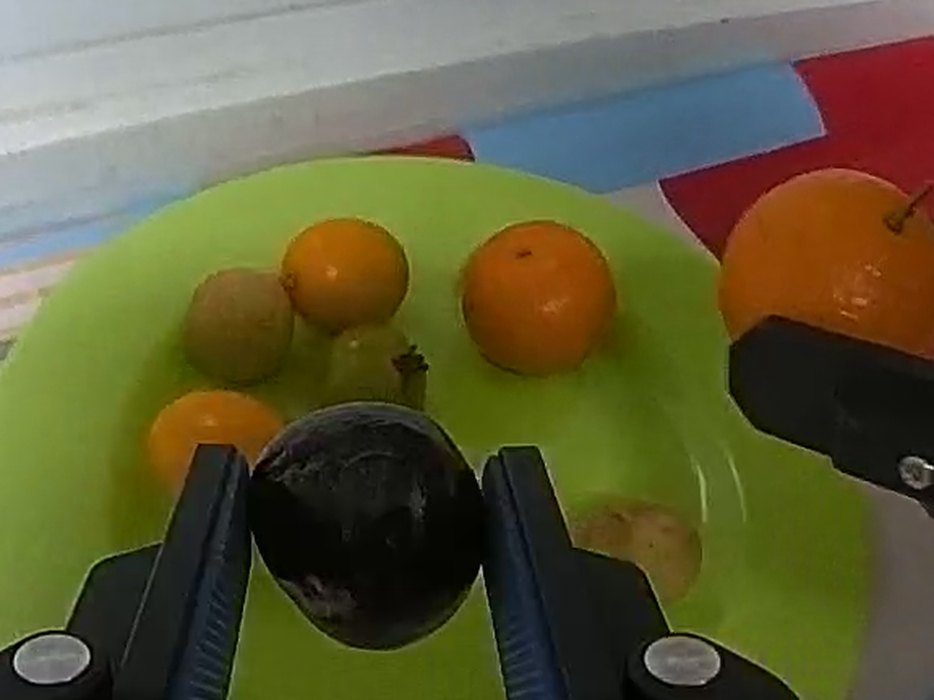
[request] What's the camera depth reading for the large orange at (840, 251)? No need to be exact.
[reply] 0.14 metres.
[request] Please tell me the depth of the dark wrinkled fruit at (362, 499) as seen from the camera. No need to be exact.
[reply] 0.11 metres.
